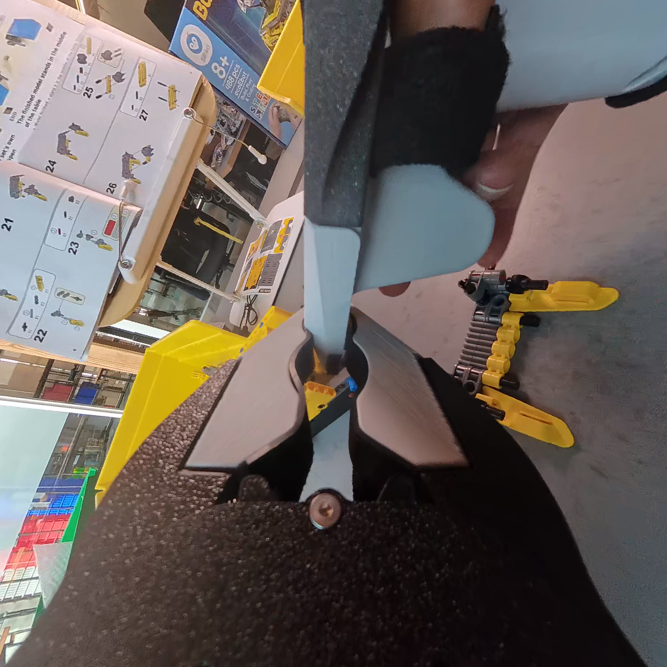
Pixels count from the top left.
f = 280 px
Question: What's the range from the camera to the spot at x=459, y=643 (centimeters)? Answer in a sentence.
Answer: The spot at x=459, y=643 is at a depth of 3.8 centimeters.

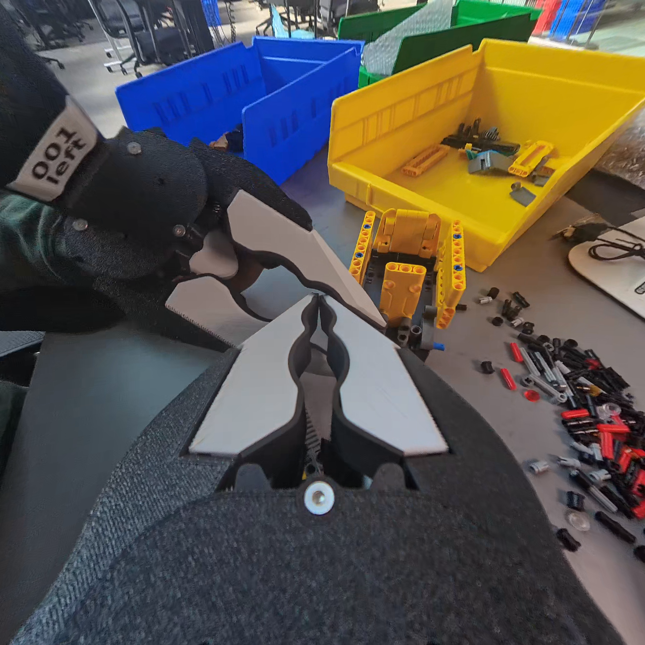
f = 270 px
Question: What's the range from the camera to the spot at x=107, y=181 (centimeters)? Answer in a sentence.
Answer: The spot at x=107, y=181 is at a depth of 12.5 centimeters.

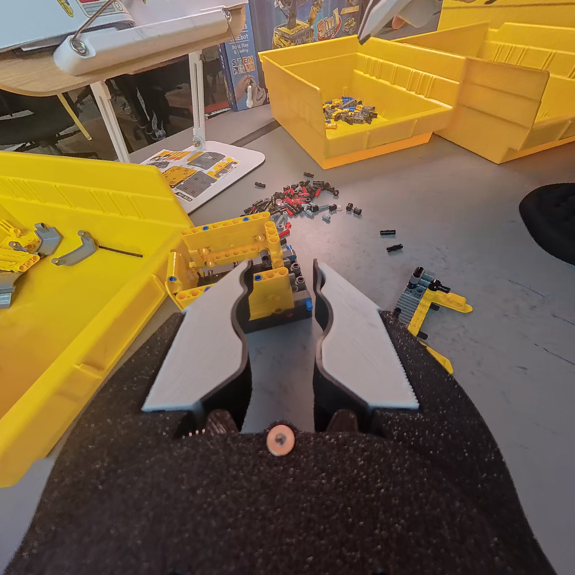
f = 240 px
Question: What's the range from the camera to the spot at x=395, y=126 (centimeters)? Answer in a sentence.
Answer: The spot at x=395, y=126 is at a depth of 33.5 centimeters.

